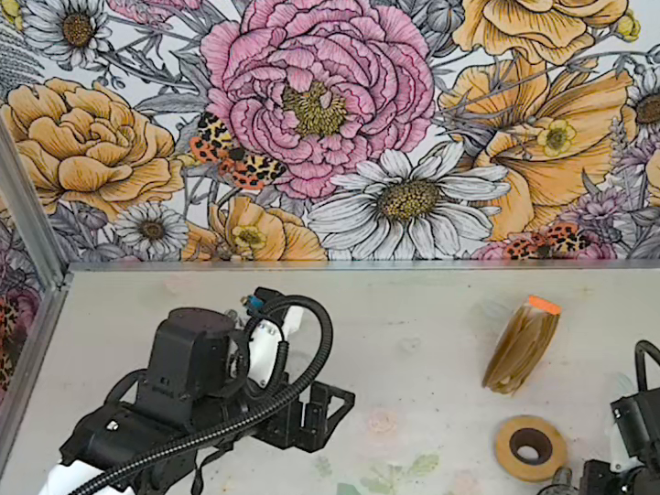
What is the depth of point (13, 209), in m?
1.142
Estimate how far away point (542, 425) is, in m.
1.028
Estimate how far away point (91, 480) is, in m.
0.480
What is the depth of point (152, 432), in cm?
53.6
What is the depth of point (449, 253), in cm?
128.2
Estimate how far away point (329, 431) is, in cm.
68.7
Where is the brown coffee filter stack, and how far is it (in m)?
(523, 340), 1.047 m
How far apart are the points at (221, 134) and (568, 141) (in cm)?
54.5
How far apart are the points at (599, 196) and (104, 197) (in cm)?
84.3
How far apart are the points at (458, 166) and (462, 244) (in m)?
0.175
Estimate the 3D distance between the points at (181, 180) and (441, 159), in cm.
43.0
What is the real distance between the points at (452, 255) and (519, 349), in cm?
30.0
